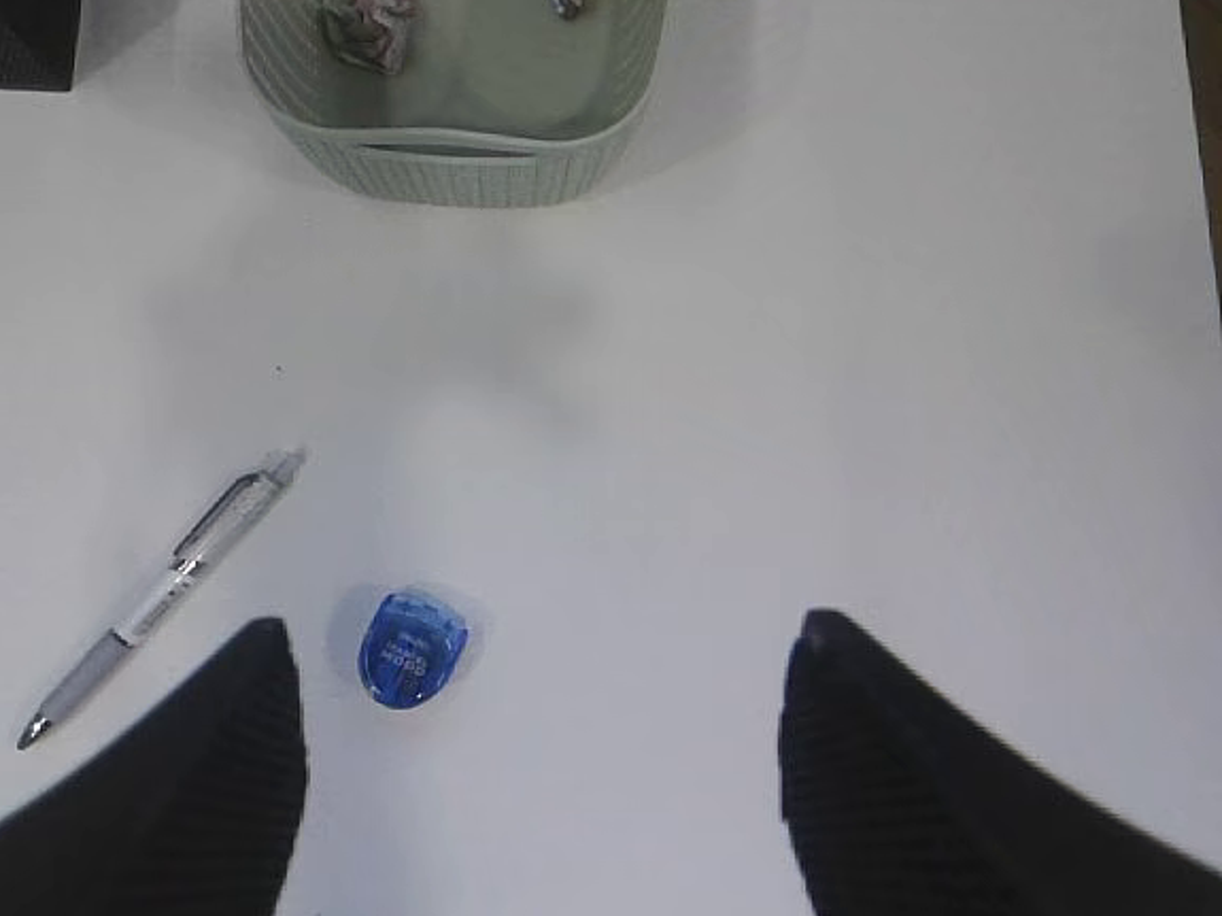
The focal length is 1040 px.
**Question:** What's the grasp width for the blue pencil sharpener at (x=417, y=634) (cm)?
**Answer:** 3.5

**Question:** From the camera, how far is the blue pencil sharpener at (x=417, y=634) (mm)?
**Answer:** 399

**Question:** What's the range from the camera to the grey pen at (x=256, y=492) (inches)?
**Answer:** 16.5

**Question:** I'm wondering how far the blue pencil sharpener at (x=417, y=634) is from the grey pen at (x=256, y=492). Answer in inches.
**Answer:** 3.4

